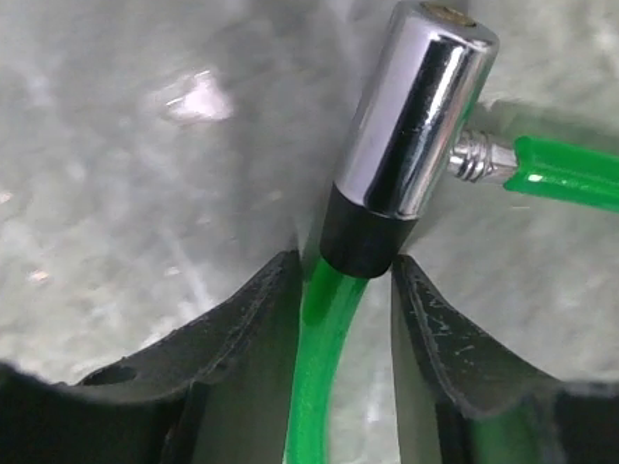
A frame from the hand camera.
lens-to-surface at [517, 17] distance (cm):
12.1
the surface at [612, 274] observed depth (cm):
15.6
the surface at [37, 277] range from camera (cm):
15.7
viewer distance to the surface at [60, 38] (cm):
12.6
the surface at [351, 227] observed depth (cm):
13.2
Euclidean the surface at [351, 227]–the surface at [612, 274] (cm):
7.8
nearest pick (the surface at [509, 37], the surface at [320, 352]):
surface at [509, 37]
